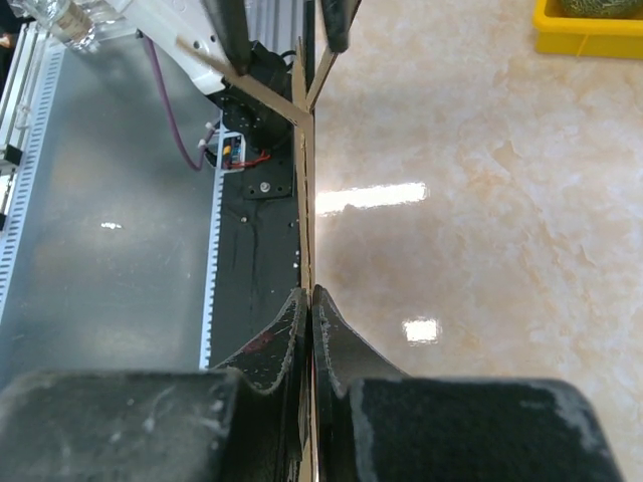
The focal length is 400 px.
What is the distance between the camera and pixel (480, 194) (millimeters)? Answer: 475 millimeters.
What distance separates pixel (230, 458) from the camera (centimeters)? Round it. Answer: 3 centimeters.
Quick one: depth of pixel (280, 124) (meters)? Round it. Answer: 0.53 meters.
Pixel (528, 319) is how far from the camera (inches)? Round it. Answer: 17 inches.
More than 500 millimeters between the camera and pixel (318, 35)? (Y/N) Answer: Y.
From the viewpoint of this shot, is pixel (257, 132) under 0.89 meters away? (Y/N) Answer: Y.
